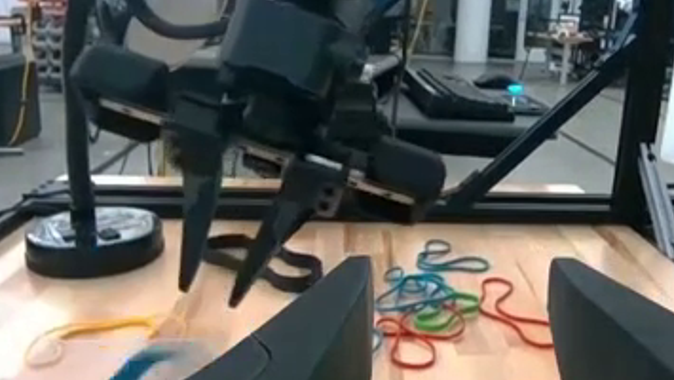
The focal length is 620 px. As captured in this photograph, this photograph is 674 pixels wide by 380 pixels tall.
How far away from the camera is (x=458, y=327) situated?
1.664ft

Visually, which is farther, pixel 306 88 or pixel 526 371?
pixel 526 371

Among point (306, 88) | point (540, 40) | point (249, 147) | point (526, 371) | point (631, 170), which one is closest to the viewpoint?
point (306, 88)

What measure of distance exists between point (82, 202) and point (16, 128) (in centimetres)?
358.1

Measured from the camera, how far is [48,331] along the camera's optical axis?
20.31 inches

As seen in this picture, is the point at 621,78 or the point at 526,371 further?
the point at 621,78

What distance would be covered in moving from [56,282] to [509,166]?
50.7 cm

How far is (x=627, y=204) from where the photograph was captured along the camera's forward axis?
0.740m

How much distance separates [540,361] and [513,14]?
4342 mm

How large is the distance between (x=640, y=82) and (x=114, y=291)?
0.625 metres

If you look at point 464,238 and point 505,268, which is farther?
point 464,238

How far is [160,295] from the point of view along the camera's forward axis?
1.866 ft

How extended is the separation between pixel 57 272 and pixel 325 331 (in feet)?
1.908

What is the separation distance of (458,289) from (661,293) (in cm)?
20.2

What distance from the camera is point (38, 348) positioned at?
0.492 meters

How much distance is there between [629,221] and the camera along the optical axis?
74.0 centimetres

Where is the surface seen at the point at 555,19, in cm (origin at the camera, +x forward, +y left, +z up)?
(454.3, -168.2, 130.9)

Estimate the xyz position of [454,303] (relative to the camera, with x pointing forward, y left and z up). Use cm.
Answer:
(54.5, -10.6, -10.1)

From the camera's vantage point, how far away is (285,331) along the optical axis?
77 millimetres

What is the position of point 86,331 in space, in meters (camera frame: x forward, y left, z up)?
(0.515, 0.197, -0.112)

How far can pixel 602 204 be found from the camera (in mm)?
752

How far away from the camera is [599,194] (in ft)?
2.540

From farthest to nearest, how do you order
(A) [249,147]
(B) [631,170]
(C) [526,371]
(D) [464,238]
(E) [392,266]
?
1. (B) [631,170]
2. (D) [464,238]
3. (E) [392,266]
4. (C) [526,371]
5. (A) [249,147]
